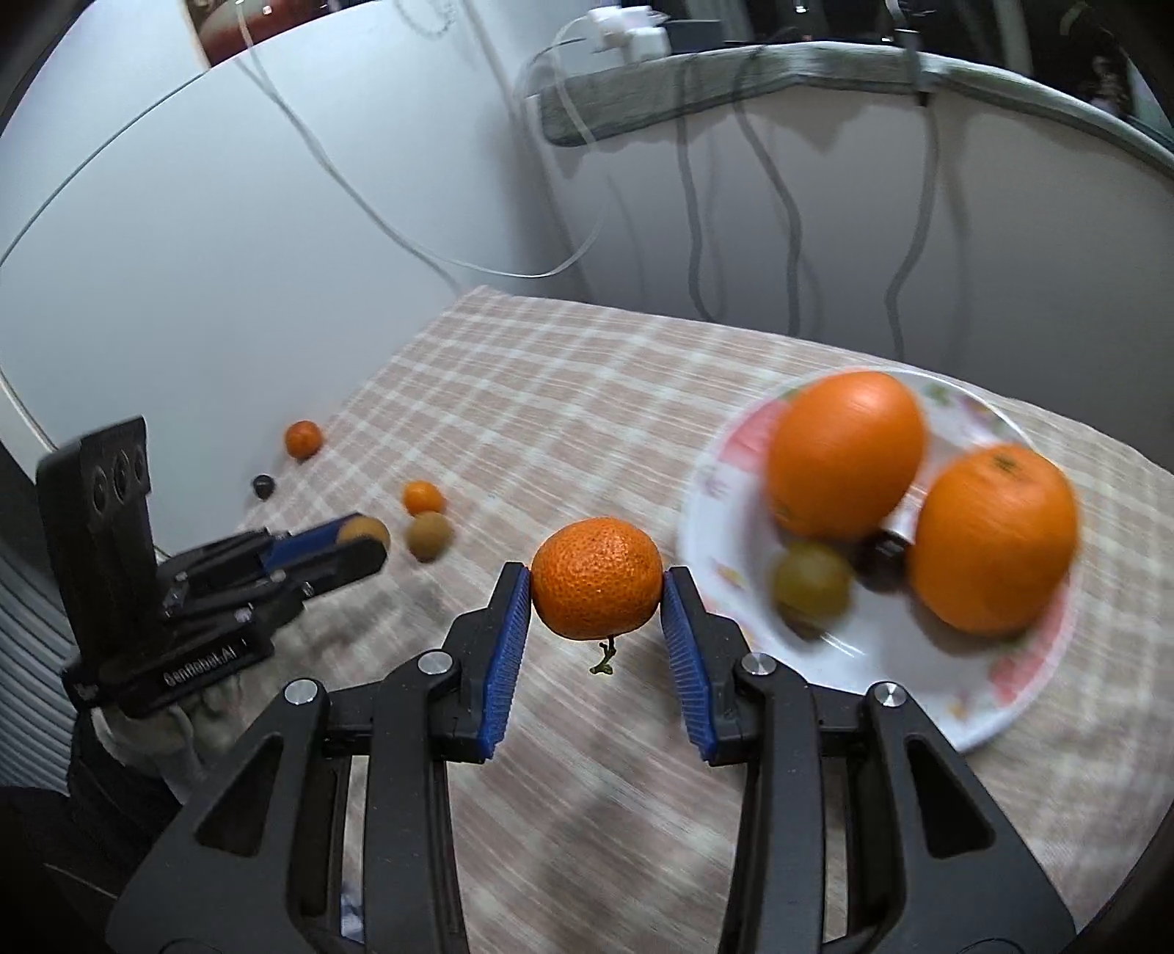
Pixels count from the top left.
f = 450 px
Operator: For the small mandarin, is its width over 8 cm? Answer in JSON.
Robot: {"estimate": false}
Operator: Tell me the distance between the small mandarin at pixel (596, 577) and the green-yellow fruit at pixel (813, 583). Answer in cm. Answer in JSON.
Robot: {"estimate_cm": 8.5}
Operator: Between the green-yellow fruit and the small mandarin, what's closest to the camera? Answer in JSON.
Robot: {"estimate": "small mandarin"}
